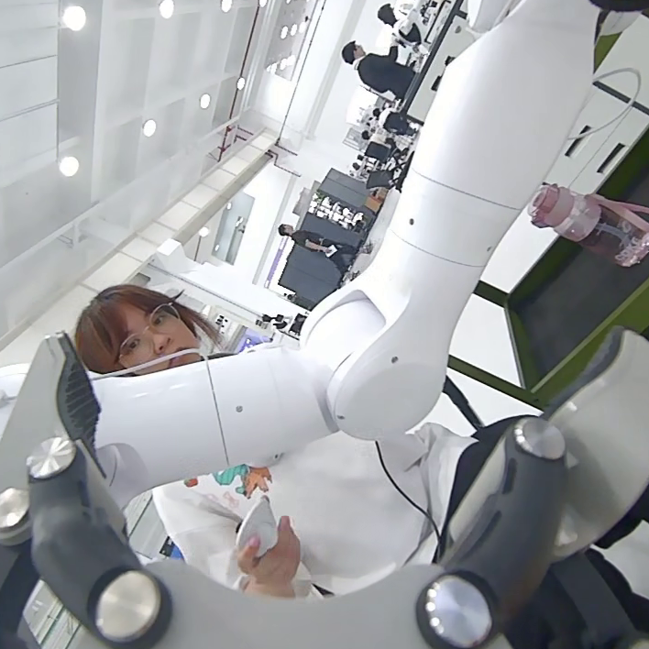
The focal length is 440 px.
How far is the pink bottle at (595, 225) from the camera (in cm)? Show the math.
Actual size ≈ 8.8 cm
Endpoints: (585, 247), (608, 199)
Size in pixels = √((608 - 585)² + (247 - 199)²) = 53 px
Depth = focal length · actual size / size in pixels = 440 · 8.8 / 53 = 73.1 cm
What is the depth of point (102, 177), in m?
5.301
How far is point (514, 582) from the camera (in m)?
0.061
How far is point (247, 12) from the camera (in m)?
6.283
